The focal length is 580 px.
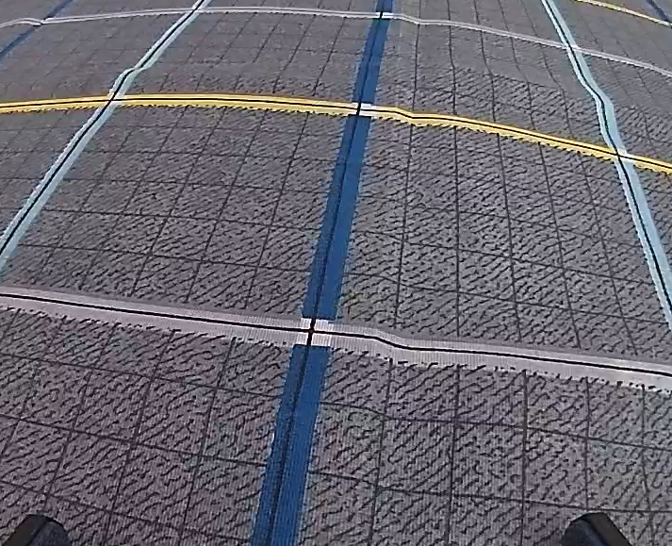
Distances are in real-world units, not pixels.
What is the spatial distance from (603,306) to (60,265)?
159 millimetres

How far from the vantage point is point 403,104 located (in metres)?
0.223

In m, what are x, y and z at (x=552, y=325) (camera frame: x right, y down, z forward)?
(0.058, 0.013, 0.147)

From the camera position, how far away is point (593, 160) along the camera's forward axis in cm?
20.4

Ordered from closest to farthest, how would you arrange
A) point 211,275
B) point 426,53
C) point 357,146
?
point 211,275, point 357,146, point 426,53

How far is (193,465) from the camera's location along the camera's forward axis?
118 millimetres

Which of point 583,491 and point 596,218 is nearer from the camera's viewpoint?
point 583,491

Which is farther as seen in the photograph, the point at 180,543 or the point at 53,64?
the point at 53,64

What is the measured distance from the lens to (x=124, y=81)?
0.239 meters

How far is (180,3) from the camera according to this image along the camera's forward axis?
1.021 ft

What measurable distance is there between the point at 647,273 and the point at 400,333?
85 millimetres

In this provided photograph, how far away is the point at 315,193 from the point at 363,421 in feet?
0.267

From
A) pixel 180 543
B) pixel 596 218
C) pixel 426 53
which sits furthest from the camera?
pixel 426 53

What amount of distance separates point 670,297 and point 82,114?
22.9 centimetres

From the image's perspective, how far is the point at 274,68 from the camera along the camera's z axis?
0.800 feet

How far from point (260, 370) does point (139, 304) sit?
4.0 cm

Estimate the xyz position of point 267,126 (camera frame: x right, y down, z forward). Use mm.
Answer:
(-25, -55, 210)

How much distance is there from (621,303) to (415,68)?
0.143 m

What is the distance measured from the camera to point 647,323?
14.9 centimetres

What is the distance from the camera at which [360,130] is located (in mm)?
208

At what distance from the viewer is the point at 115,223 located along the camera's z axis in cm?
17.3

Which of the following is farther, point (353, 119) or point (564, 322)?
point (353, 119)

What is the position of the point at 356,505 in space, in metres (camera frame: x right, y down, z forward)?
(0.004, 0.048, 0.112)
